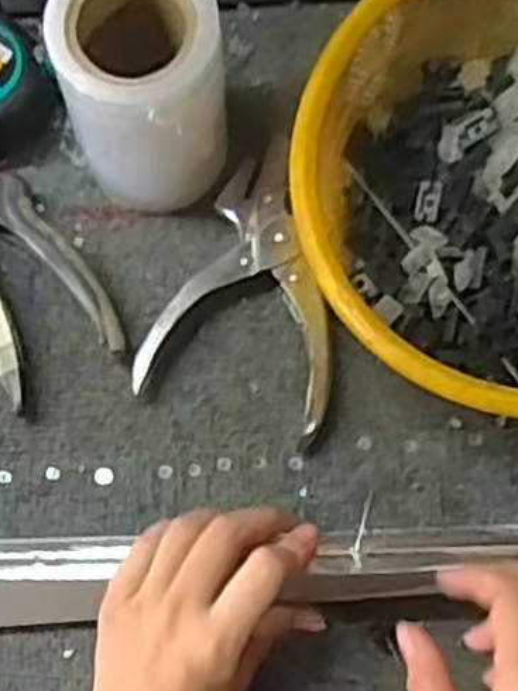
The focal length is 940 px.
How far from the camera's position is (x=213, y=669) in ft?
1.24

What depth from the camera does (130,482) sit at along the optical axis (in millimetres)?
477

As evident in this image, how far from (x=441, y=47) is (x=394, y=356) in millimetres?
196

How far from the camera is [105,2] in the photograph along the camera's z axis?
449 millimetres

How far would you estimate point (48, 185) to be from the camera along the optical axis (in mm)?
527

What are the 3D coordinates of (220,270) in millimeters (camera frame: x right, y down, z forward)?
(-20, -36, 500)

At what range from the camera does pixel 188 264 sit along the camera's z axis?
0.51 metres

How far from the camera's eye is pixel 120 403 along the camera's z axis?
1.616 ft

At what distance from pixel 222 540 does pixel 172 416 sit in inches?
4.32

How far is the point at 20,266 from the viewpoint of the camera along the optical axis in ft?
1.68

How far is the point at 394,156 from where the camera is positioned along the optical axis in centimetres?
50.2

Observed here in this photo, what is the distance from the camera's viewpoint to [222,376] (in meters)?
0.50

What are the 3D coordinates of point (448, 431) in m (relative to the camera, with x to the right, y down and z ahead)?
(0.097, 0.046, 0.486)

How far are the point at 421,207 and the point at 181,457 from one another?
0.17 meters

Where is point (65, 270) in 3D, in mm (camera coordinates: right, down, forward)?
(-98, -36, 490)
